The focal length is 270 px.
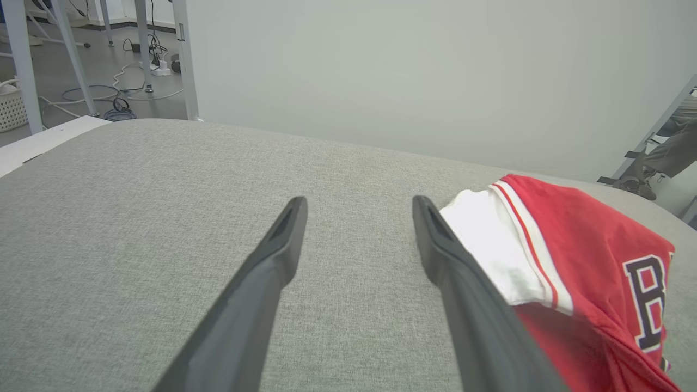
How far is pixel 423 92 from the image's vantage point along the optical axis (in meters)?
0.624

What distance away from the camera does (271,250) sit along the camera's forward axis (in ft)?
0.256

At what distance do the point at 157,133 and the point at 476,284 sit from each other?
0.439 meters

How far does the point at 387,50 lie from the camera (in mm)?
573

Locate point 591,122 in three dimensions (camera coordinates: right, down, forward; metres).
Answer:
(0.624, -0.166, 0.658)

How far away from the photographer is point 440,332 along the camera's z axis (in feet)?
0.653

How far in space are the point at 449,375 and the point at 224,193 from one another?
25.4 cm

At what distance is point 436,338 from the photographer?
19.5 cm

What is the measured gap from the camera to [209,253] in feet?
0.712

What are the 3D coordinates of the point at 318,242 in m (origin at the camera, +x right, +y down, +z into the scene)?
(-0.027, 0.051, 0.245)

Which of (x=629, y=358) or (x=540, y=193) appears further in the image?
(x=540, y=193)

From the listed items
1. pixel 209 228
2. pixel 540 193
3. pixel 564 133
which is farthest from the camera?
pixel 564 133

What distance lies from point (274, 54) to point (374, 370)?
610 mm

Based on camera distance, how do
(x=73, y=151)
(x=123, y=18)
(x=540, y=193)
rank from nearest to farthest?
(x=540, y=193) < (x=73, y=151) < (x=123, y=18)

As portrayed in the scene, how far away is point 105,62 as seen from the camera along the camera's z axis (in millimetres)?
1595

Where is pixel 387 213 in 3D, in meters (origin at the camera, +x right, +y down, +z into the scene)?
(0.045, 0.029, 0.295)

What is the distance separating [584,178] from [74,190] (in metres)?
1.094

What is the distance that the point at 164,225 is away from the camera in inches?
9.15

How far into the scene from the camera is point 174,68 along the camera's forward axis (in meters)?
1.640

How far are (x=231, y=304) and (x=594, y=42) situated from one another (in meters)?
0.822

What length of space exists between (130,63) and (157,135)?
188.4cm

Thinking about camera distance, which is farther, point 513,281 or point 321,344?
point 513,281

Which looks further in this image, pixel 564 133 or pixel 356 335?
pixel 564 133
